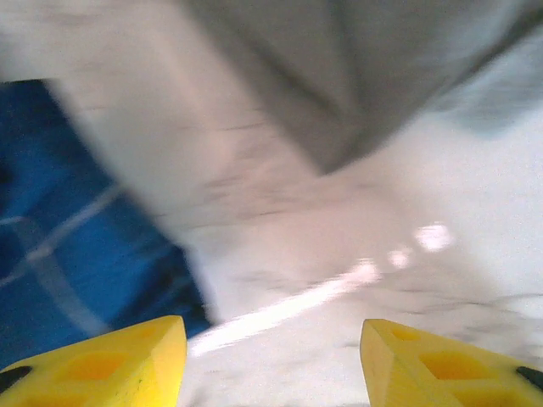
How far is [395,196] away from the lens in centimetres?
18.8

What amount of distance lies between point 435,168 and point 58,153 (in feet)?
0.605

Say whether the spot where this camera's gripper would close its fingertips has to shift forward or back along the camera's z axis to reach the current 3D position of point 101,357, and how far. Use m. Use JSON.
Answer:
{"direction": "back", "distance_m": 0.022}

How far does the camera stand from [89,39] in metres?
0.179

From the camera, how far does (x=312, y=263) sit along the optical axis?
0.662 feet

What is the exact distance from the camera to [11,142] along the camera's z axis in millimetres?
138

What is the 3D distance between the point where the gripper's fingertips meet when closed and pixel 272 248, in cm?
10.9

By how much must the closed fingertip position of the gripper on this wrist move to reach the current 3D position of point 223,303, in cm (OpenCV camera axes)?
(-3.1, 2.6, 12.0)

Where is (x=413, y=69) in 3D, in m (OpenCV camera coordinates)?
(0.063, -0.061, 0.148)

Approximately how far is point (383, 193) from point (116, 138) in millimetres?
156

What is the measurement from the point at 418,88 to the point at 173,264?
0.142 meters

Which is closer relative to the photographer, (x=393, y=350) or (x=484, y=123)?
(x=393, y=350)

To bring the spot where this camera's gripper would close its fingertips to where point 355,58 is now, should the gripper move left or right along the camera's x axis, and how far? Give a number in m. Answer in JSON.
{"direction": "right", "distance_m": 0.037}

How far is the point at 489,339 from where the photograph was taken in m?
0.205

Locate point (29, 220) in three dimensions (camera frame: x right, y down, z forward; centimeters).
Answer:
(-10.6, 0.6, 14.4)

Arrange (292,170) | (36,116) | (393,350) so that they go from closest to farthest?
1. (393,350)
2. (36,116)
3. (292,170)

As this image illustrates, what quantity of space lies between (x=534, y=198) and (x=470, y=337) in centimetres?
9.2

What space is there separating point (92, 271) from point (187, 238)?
64mm

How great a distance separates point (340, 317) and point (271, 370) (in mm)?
61

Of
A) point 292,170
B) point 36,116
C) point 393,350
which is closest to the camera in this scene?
point 393,350

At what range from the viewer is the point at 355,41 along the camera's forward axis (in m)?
0.148

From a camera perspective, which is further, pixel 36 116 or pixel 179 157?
pixel 179 157

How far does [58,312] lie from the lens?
5.91 inches

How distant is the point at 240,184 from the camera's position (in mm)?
193

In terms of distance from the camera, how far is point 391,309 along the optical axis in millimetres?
205

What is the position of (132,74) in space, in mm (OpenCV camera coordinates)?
(-76, -73, 182)
